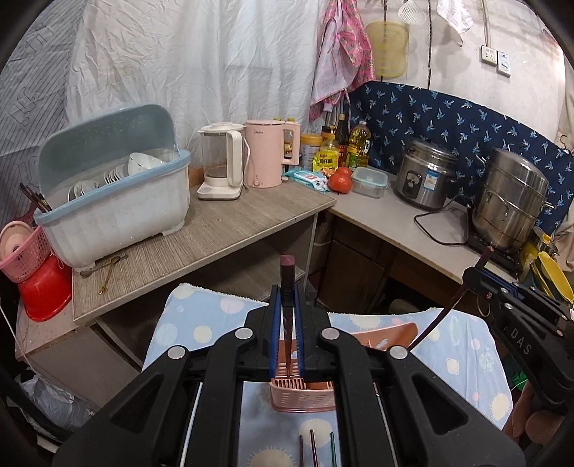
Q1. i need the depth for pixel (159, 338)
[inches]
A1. 12.5 inches

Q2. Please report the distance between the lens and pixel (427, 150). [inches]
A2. 26.5 inches

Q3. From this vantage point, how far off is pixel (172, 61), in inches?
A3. 17.7 inches

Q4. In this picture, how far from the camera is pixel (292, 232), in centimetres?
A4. 89.1 centimetres

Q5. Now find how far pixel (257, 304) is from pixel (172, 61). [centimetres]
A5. 72.3 centimetres

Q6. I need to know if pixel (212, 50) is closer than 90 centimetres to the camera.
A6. yep

